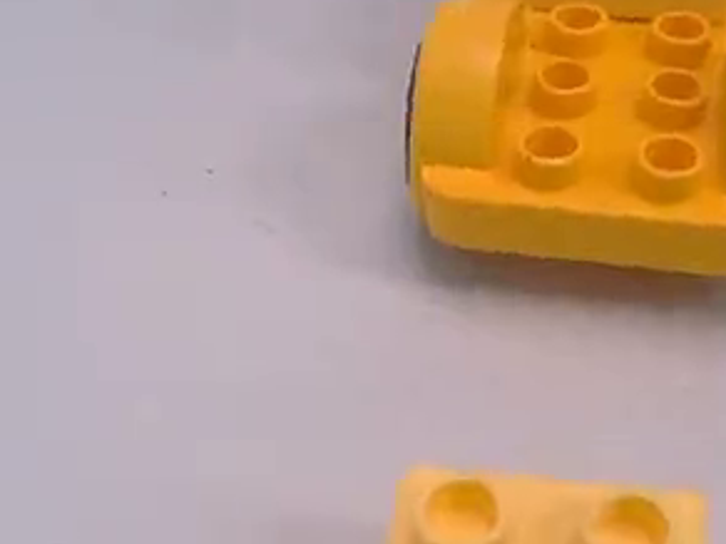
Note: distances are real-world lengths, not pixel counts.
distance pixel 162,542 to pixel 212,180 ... 6.8cm
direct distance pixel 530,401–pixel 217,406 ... 4.2cm
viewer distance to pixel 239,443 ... 13.0cm
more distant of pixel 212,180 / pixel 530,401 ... Pixel 212,180
